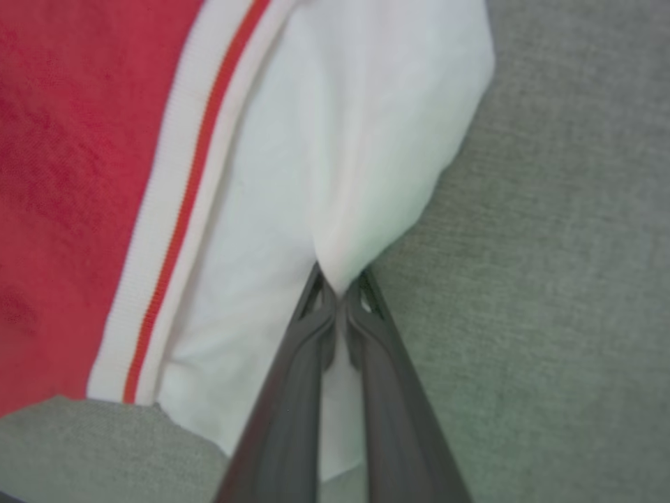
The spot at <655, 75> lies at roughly 86 mm from the camera.
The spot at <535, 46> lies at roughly 88 mm from the camera.
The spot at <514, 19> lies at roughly 88 mm from the camera.
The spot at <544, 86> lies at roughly 90 mm from the camera.
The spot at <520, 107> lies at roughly 91 mm from the camera.
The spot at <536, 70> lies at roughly 89 mm from the camera.
